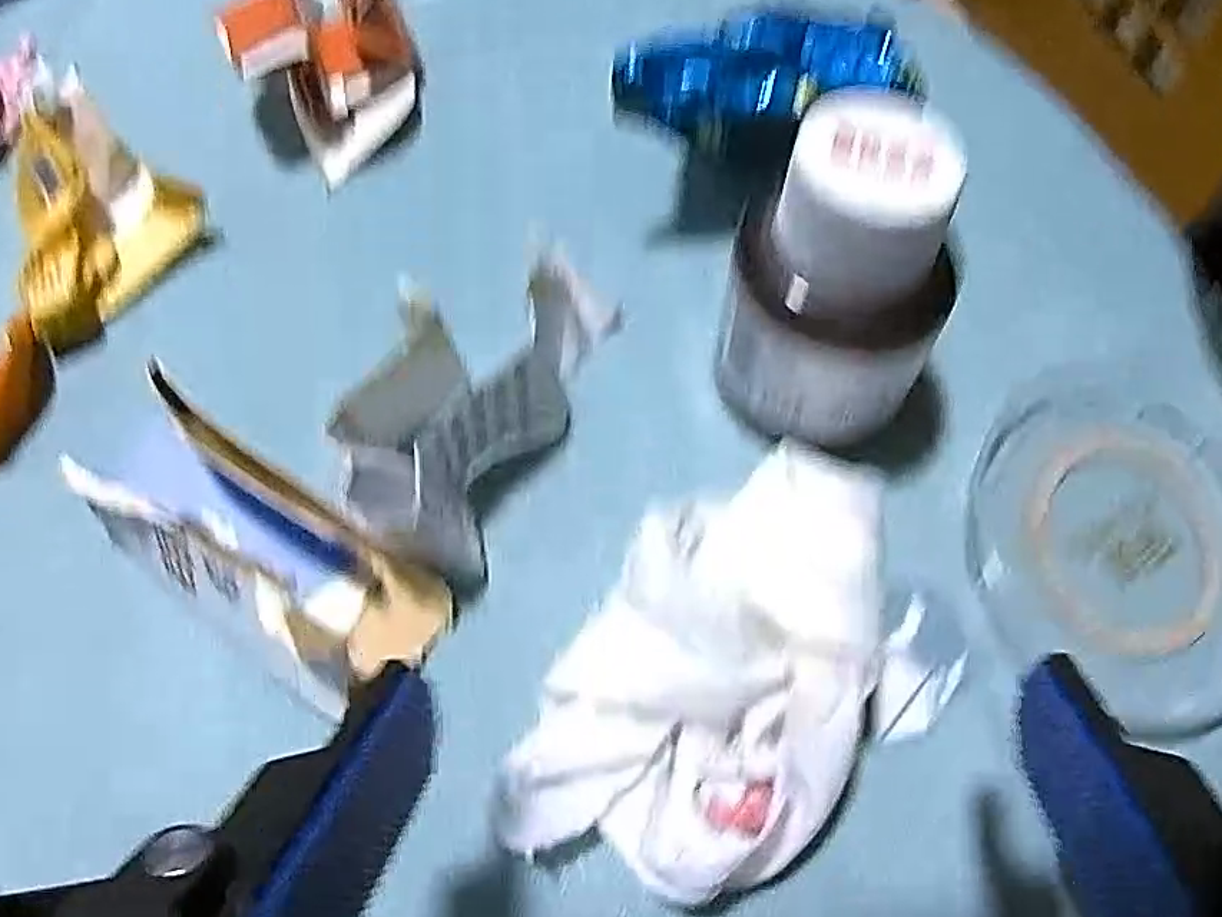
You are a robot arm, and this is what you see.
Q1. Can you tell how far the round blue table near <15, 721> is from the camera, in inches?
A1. 5.4 inches.

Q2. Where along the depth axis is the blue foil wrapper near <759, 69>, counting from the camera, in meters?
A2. 0.184 meters.

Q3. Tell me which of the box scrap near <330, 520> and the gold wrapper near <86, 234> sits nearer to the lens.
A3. The box scrap.

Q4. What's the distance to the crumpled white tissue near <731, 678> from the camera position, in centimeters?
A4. 14.1 centimeters.

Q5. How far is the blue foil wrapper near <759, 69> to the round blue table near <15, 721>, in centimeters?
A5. 22.0 centimeters.

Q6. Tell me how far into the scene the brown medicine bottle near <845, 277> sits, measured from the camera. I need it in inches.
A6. 5.8 inches.

